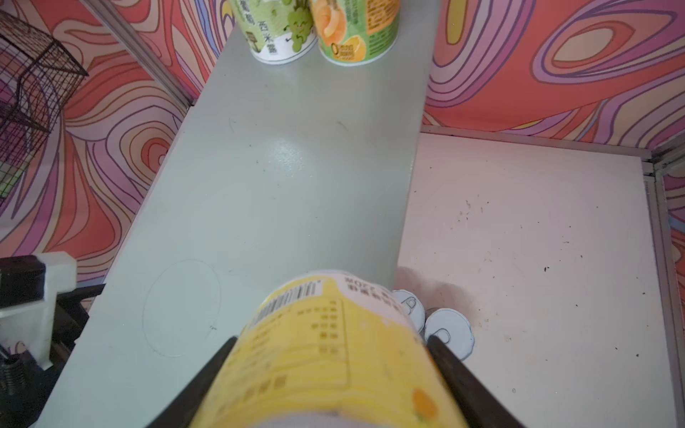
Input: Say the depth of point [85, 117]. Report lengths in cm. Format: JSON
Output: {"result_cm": 56.6}
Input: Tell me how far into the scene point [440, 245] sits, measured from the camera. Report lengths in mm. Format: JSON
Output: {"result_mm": 487}
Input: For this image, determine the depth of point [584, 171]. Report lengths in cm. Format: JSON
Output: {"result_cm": 48.7}
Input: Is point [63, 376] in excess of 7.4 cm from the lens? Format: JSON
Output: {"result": true}
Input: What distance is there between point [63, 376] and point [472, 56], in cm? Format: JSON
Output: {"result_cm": 65.1}
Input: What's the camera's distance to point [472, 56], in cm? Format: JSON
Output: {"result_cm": 44.1}
